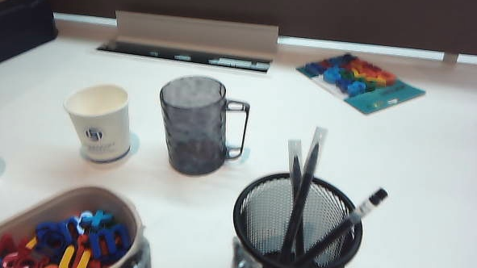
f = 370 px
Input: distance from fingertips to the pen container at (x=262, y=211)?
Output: 0.220 meters
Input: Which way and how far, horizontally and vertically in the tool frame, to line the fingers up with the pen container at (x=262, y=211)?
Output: right 0.038 meters; down 0.153 meters
